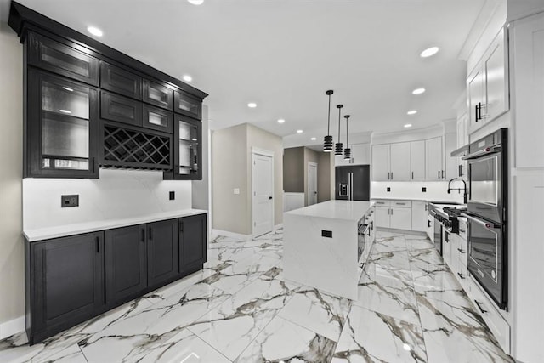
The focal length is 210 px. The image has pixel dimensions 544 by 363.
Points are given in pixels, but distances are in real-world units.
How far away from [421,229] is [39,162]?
6.48 m

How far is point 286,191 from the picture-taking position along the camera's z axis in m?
8.09

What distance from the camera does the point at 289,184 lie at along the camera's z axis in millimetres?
8070

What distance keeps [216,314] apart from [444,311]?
2.26 metres

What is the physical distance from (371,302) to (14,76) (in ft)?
13.0

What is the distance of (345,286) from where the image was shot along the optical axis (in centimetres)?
234

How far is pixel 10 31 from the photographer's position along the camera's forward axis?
5.93ft

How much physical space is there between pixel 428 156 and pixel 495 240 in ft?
14.1

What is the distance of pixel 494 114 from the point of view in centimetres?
165

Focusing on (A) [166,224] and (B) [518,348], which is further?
(A) [166,224]

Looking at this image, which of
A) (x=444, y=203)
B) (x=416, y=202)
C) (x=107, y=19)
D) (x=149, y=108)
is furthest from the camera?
(x=416, y=202)

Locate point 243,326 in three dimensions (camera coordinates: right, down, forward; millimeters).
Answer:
(-251, 1276, 1879)

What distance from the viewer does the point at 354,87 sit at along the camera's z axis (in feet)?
10.2

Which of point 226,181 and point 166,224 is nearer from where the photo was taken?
point 166,224

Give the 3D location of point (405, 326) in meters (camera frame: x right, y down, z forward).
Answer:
(1.17, 1.28, 1.88)

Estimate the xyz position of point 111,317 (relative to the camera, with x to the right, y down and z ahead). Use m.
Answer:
(-1.52, 1.29, 2.02)

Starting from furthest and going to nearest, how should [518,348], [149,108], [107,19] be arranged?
[149,108] → [107,19] → [518,348]

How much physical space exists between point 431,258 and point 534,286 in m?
2.49

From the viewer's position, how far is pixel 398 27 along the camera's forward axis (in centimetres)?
191

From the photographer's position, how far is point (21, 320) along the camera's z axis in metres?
1.83

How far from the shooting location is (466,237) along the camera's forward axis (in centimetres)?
226

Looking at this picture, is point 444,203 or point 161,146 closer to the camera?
point 161,146

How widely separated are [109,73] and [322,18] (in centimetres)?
216
